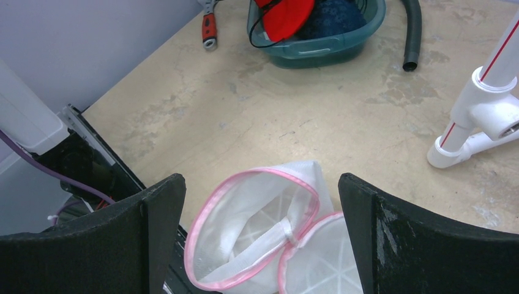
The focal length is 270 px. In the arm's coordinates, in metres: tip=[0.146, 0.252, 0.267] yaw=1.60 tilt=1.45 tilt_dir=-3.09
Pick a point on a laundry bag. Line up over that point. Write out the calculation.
Laundry bag: at (264, 206)
Where the gripper would land: (304, 250)
Offset right in the image ~ -0.054 m
Offset up in the image ~ 0.066 m
Image right, in the arm's axes = (cos(yaw), sin(yaw)) = (cos(1.60), sin(1.60)) = (-0.029, 1.000)
Image up, in the arm's axes = (-sin(yaw), cos(yaw)) = (-1.000, -0.029)
Move = offset right * image right + offset up * image up = -0.054 * (-0.029, 1.000) + 0.066 * (-1.000, -0.029) = (-0.064, -0.056) m
New position = tip + move = (0.146, 0.252) + (-0.064, -0.056) = (0.082, 0.196) m
Length of the move = sqrt((-0.064)**2 + (-0.056)**2) = 0.085 m
Lined up already (within 0.02 m)? 0.085 >= 0.02, so no
